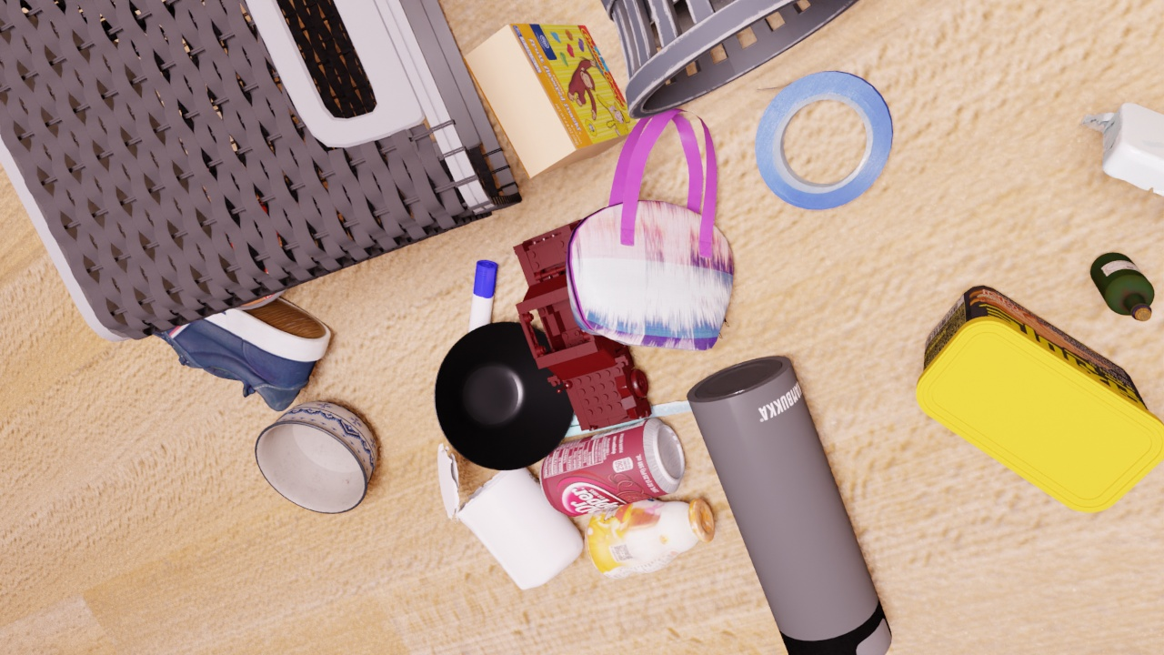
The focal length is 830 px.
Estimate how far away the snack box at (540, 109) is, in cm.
58.8
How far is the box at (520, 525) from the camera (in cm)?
75.2
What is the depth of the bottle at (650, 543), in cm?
71.1
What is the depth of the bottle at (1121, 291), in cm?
49.9
